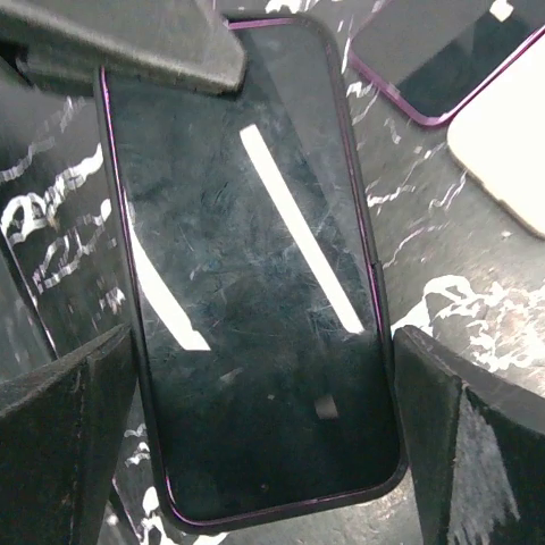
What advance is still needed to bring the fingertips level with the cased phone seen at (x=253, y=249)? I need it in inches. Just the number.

0.4

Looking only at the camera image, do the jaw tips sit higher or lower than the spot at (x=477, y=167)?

Lower.

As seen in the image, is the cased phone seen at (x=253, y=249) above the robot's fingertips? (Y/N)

Y.

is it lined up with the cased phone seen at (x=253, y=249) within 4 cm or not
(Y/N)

Y.

